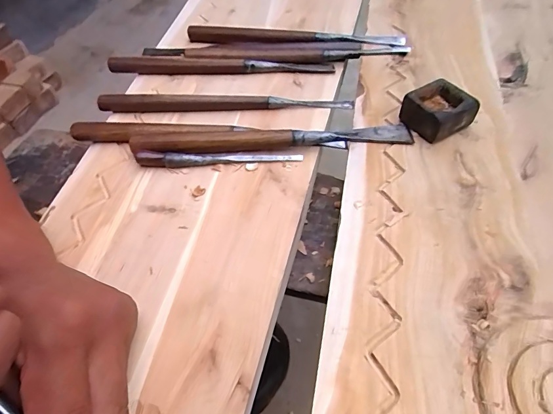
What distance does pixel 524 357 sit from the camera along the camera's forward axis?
0.214 m

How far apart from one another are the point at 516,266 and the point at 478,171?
0.088m

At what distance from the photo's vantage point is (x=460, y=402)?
202 mm

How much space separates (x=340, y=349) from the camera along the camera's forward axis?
223mm

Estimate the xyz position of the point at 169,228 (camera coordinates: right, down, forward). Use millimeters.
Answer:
(-84, 17, 289)

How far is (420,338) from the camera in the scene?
22.4 cm

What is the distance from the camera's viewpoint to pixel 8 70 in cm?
132.0

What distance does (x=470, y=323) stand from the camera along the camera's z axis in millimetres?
229

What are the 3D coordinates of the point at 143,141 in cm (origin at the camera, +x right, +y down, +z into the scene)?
(-11.9, -5.9, 32.9)

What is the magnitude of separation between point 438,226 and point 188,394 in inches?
8.09

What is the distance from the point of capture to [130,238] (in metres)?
0.284

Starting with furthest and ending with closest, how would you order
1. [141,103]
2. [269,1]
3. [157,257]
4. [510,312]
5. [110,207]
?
[269,1]
[141,103]
[110,207]
[157,257]
[510,312]

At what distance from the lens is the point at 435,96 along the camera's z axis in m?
0.337

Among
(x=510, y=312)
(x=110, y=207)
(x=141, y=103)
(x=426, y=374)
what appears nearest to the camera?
(x=426, y=374)

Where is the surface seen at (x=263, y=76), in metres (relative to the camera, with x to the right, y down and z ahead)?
(-0.015, -0.150, 0.420)

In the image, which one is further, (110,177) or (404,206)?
(110,177)

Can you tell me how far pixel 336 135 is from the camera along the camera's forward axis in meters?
0.331

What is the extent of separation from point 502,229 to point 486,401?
122mm

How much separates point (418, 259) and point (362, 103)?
7.20 inches

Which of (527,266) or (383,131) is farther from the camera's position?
(383,131)

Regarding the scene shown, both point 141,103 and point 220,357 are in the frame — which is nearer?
point 220,357

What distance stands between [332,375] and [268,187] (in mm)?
160

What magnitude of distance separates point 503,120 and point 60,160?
0.483 m
